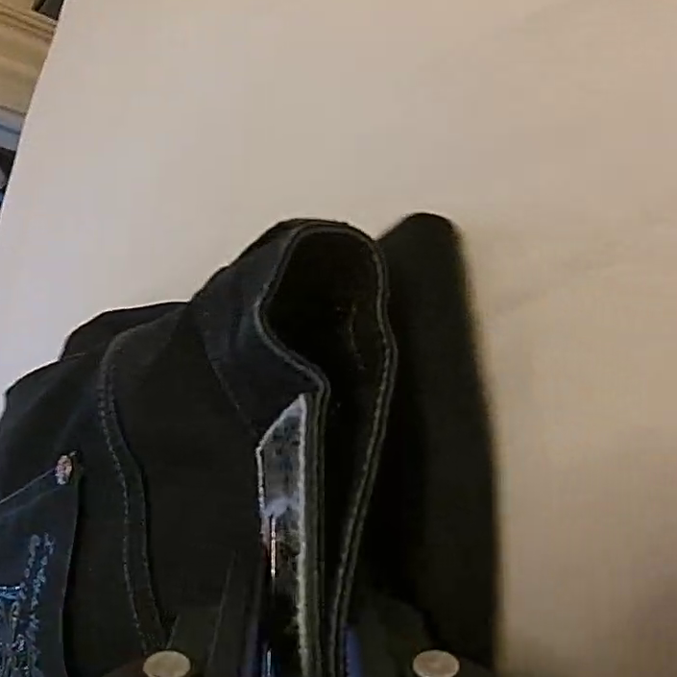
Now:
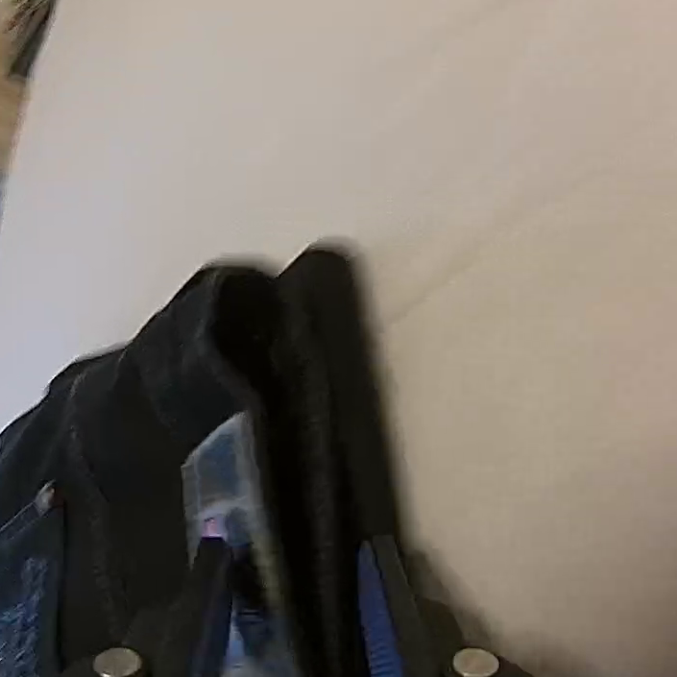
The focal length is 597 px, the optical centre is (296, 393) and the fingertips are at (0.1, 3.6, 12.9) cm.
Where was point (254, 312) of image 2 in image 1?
[339, 280]
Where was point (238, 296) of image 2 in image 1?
[316, 262]
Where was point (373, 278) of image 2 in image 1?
[471, 261]
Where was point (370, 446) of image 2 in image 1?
[464, 445]
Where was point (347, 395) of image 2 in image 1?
[433, 387]
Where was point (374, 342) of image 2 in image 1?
[477, 329]
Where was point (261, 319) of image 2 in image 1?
[346, 288]
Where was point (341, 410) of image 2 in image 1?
[422, 405]
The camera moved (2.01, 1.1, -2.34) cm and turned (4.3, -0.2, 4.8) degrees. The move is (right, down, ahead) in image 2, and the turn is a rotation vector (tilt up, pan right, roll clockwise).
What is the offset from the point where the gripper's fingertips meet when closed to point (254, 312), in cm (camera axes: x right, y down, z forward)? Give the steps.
Match in image 1: (339, 280)
Lens distortion: small
With the camera's turn undone = (339, 280) rotated by (-4.3, 0.2, -4.8) degrees = (333, 323)
Disparity in x = 333 - 254 = 79 px
Pixels from centre = 333 - 296 = 37 px
Depth = (focal length * move right - pixels from centre * move ahead) / disparity = (597 * 2.01 - 37 * (-2.34)) / 79 = (1199.97 - (-86.58)) / 79 = 1286.55 / 79 = 16.3 cm
Right of the camera = (x - centre x) * depth / focal length = (254 - 296) * 16.3 / 597 = -1.1 cm
Down from the camera = (y - centre y) * depth / focal length = (312 - 393) * 16.3 / 597 = -2.2 cm
From the fingertips = (right, down, depth) - fingertips = (-1.1, -2.2, 16.3) - (0.1, 3.6, 12.9) = (-1.2, -5.8, 3.4) cm
If I closed now, would that point be between the fingertips? no
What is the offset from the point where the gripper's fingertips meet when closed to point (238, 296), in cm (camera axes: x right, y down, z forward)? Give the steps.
Match in image 1: (316, 262)
Lens distortion: small
With the camera's turn undone = (316, 262) rotated by (-4.3, 0.2, -4.8) degrees = (309, 307)
Disparity in x = 309 - 238 = 71 px
Pixels from centre = 309 - 296 = 13 px
Depth = (focal length * move right - pixels from centre * move ahead) / disparity = (597 * 2.01 - 13 * (-2.34)) / 71 = (1199.97 - (-30.42)) / 71 = 1230.39 / 71 = 17.3 cm
Right of the camera = (x - centre x) * depth / focal length = (238 - 296) * 17.3 / 597 = -1.7 cm
Down from the camera = (y - centre y) * depth / focal length = (296 - 393) * 17.3 / 597 = -2.8 cm
From the fingertips = (right, down, depth) - fingertips = (-1.7, -2.8, 17.3) - (0.1, 3.6, 12.9) = (-1.8, -6.4, 4.4) cm
If I closed now, would that point be between the fingertips? no
